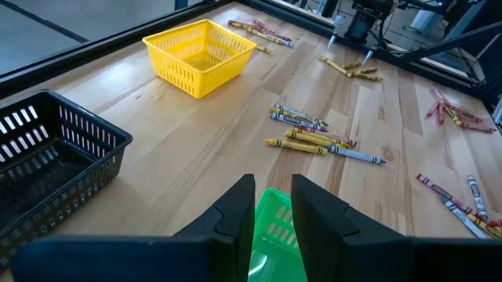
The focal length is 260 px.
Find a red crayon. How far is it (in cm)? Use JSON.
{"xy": [464, 207], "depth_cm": 34.5}
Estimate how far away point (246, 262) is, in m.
0.07
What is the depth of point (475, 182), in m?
0.39
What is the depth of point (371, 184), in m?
0.34
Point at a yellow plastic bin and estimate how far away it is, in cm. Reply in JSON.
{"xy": [199, 53], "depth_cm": 46.9}
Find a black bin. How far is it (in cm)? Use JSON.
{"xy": [63, 146], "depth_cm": 26.9}
